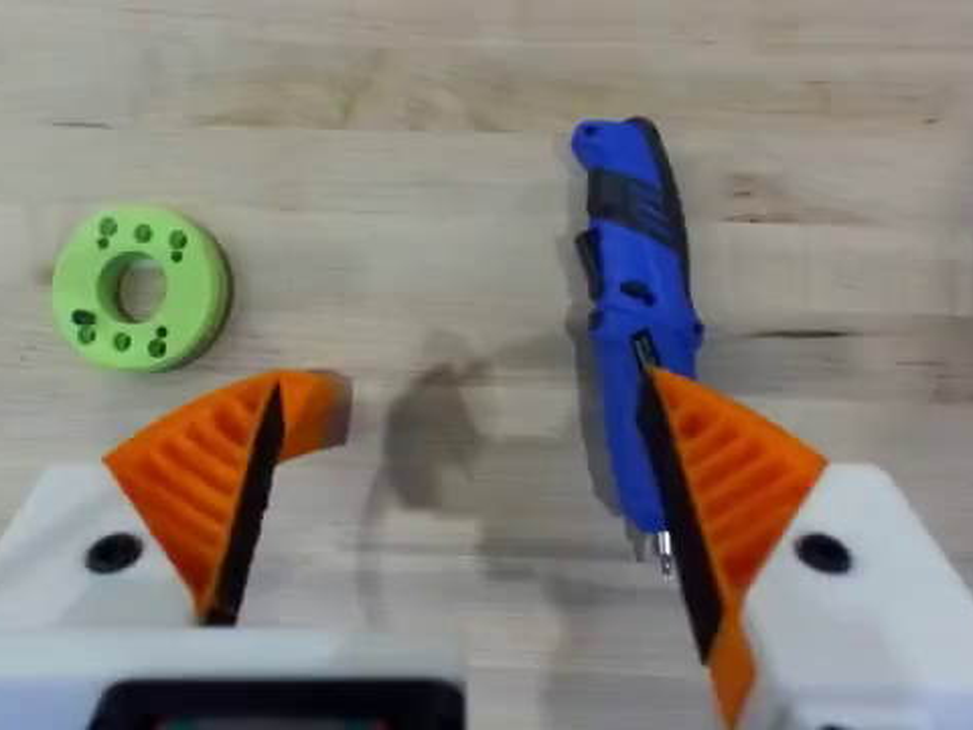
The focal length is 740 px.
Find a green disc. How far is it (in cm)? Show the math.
Location: (132, 234)
Edge pixels: (53, 287), (232, 287)
Apparent size = 232 - 53 = 179 px
Real size ≈ 9.1 cm
Distance from the camera = focal length × real size / apparent size = 740 × 9.1 / 179 = 37.6 cm
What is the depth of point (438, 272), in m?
0.40
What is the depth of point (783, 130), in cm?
39.2
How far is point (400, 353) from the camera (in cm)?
39.6
